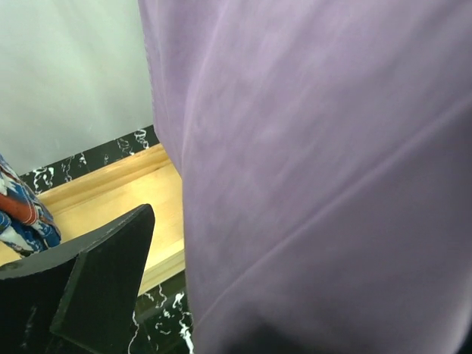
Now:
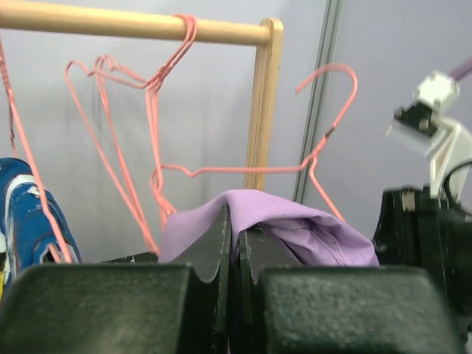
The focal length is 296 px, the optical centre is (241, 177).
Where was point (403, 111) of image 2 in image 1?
moved
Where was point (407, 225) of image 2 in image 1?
moved
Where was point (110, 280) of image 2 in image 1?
on the gripper
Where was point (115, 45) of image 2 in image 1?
out of view
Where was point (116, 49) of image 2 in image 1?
out of view
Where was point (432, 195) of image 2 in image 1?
moved
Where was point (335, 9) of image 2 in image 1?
out of view
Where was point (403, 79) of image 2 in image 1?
out of view
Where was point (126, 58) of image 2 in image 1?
out of view
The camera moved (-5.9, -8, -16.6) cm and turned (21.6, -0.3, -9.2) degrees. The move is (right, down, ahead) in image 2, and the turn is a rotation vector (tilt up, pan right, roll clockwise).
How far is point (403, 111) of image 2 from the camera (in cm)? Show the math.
In image 1: it moved, so can't triangulate
Depth ~ 19.9 cm
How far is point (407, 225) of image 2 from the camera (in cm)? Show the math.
In image 1: it moved, so can't triangulate
Depth ~ 18.3 cm
